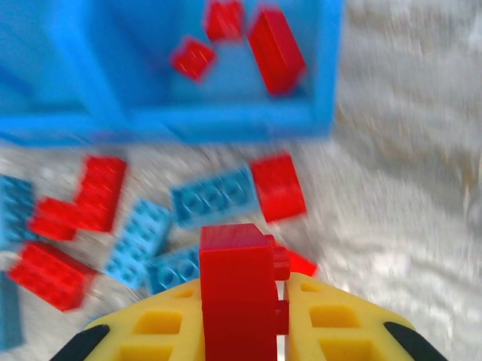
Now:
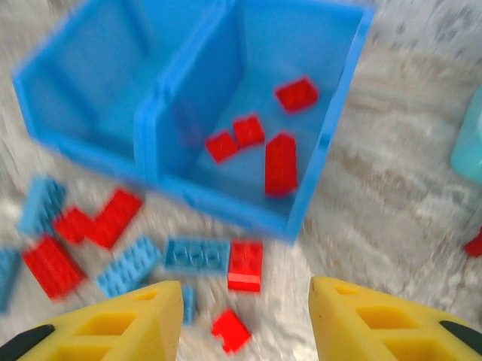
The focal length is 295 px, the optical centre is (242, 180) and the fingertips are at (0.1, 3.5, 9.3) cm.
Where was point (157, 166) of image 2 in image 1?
[117, 99]
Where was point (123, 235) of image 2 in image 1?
[118, 208]
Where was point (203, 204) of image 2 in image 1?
[195, 127]
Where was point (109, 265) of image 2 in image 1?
[114, 248]
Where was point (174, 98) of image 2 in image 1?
out of view
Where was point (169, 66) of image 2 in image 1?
out of view
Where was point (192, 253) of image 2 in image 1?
[206, 196]
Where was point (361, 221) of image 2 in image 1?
[401, 82]
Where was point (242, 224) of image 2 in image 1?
[255, 136]
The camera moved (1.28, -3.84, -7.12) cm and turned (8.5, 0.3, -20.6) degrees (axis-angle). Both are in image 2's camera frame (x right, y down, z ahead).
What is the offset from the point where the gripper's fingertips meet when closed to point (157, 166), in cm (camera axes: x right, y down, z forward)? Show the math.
Match in image 1: (117, 99)
Lens distortion: small
Without the rotation = (117, 99) rotated by (-8.5, -0.3, 20.6) degrees = (148, 106)
Shift in y = 106 - 166 = -60 px
Pixels from centre = 106 - 180 = -74 px
Depth = (focal length × move down - pixels from centre × move ahead) / shift = (295 × (-3.84) - (-74) × (-7.12)) / (-60) = (-1132.8 - 526.88) / (-60) = -1659.68 / (-60) = 27.7 cm
Right of the camera = (x - centre x) × depth / focal length = (157 - 242) × 27.7 / 295 = -8.0 cm
Down from the camera = (y - centre y) × depth / focal length = (166 - 180) × 27.7 / 295 = -1.3 cm
Offset = (right, down, depth) - fingertips = (-8.0, -1.3, 27.7) - (0.1, 3.5, 9.3) = (-8.1, -4.8, 18.4) cm
Between the fingers? no
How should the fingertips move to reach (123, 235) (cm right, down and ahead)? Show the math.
Match in image 1: (118, 208)
Lens distortion: small
Without the rotation = (118, 208) rotated by (-8.5, -0.3, 20.6) degrees = (105, 205)
Shift in y = 205 - 235 = -30 px
Pixels from centre = 205 - 180 = 25 px
Depth = (focal length × move down - pixels from centre × move ahead) / shift = (295 × (-3.84) - 25 × (-7.12)) / (-30) = (-1132.8 - (-178)) / (-30) = -954.8 / (-30) = 31.8 cm
Right of the camera = (x - centre x) × depth / focal length = (123 - 242) × 31.8 / 295 = -12.8 cm
Down from the camera = (y - centre y) × depth / focal length = (235 - 180) × 31.8 / 295 = 5.9 cm
Offset = (right, down, depth) - fingertips = (-12.8, 5.9, 31.8) - (0.1, 3.5, 9.3) = (-12.9, 2.4, 22.5) cm
Between the fingers? no
